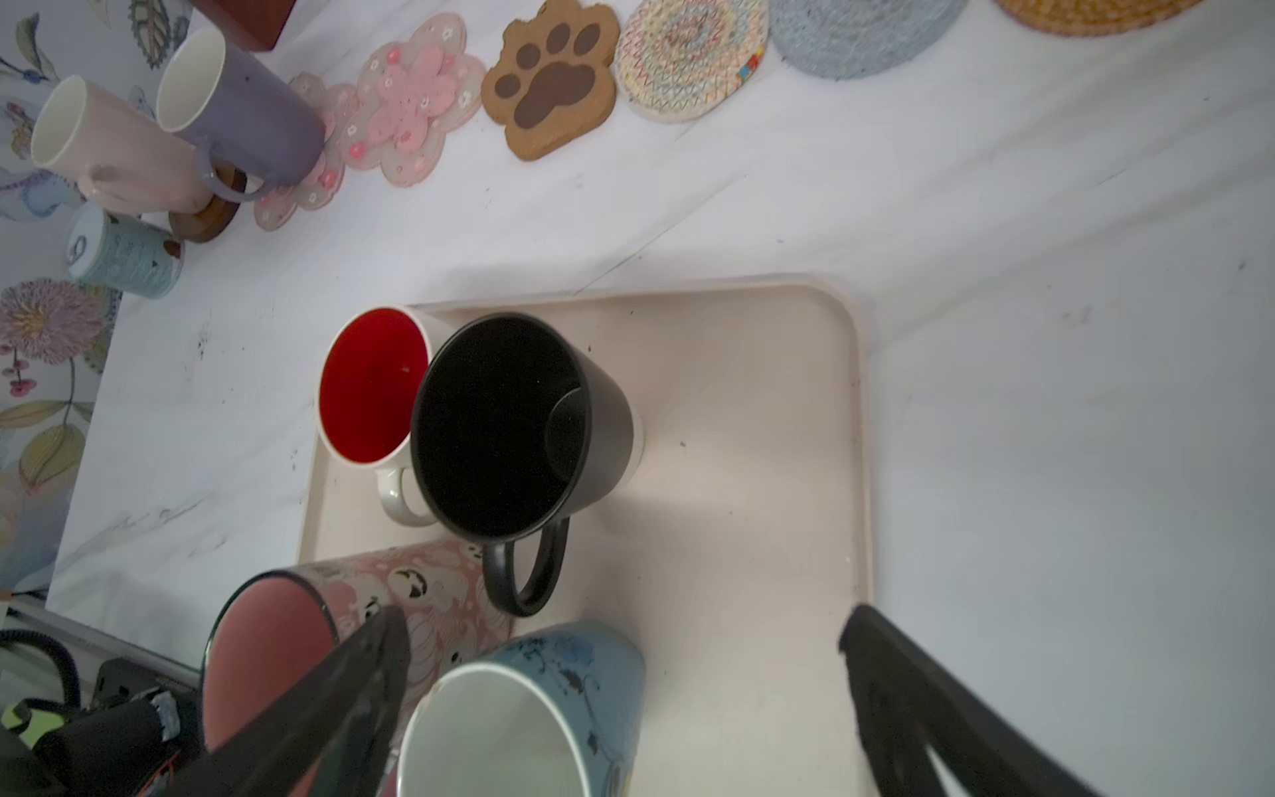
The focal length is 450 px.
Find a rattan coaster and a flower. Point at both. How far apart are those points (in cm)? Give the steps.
Rattan coaster: pixel (692, 45), depth ≈ 29.6 cm
Flower: pixel (418, 95), depth ≈ 39.1 cm
Gap in the image plane ≈ 22.6 cm
Depth gap = 39.1 − 29.6 = 9.5 cm
Straight-line distance = √(gap in the image plane² + depth gap²) = √(22.6² + 9.5²) = 24.5 cm
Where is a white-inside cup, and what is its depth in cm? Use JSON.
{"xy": [192, 76], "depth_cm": 38.1}
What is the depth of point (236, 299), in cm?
43.6
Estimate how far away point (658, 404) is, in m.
0.266
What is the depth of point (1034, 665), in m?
0.191
